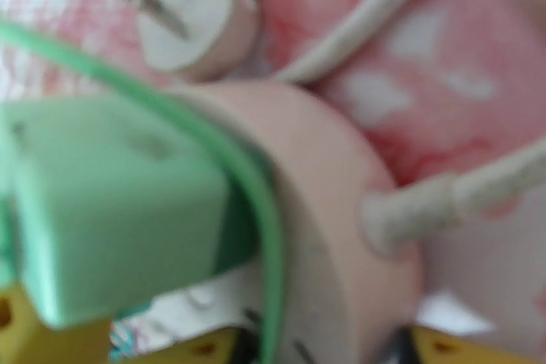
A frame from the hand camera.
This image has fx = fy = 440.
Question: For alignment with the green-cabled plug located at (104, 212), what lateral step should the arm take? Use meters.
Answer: Left by 0.030 meters

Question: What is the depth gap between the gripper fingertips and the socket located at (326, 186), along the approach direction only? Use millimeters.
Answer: About 11 millimeters

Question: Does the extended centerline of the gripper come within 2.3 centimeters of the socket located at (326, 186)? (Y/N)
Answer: N

